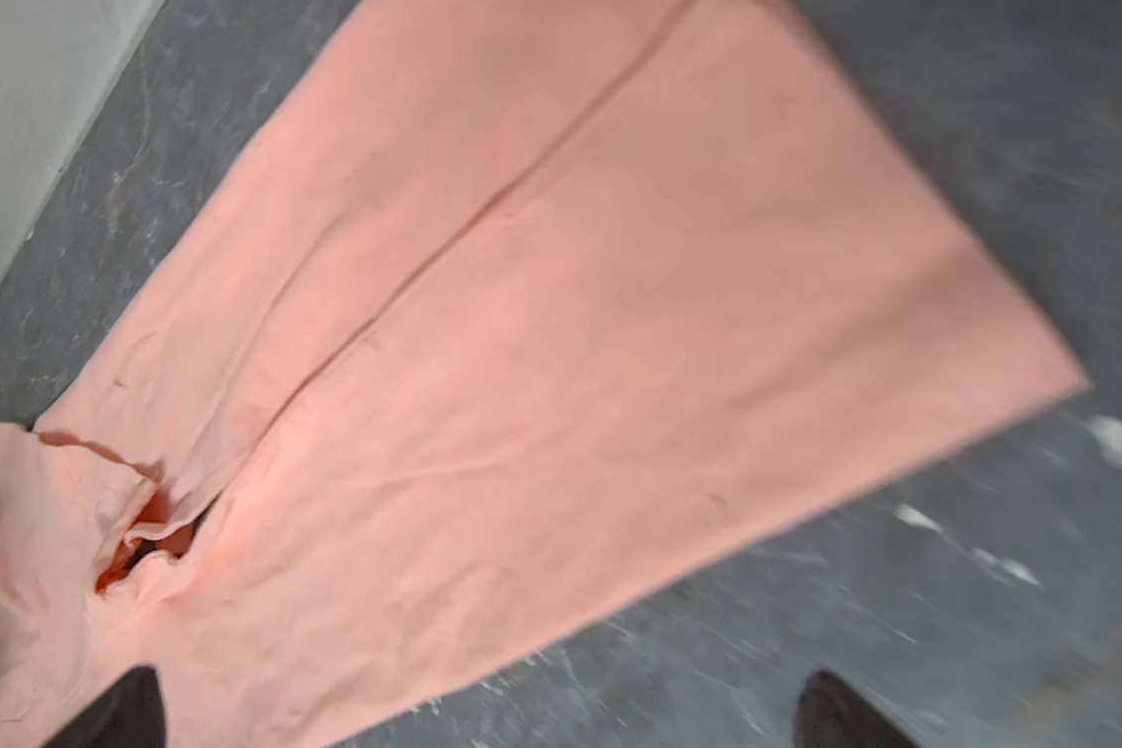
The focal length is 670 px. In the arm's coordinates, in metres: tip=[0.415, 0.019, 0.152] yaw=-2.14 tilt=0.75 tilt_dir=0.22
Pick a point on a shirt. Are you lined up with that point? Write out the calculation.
Shirt: pixel (553, 237)
Spot straight below the gripper: (722, 498)
Offset right in the picture ≈ -0.057 m
Offset up in the picture ≈ 0.082 m
Picture right, in the arm's axes = (cos(yaw), sin(yaw)) = (cos(-2.14), sin(-2.14)) = (-0.539, -0.842)
Picture up, in the arm's axes = (-sin(yaw), cos(yaw)) = (0.842, -0.539)
Move = offset right * picture right + offset up * picture up = -0.057 * (-0.539, -0.842) + 0.082 * (0.842, -0.539) = (0.100, 0.004) m
New position = tip + move = (0.415, 0.019) + (0.100, 0.004) = (0.515, 0.023) m
Length of the move = sqrt(0.100^2 + 0.004^2) = 0.100 m
Lined up (within 0.02 m)? 0.100 >= 0.02, so no
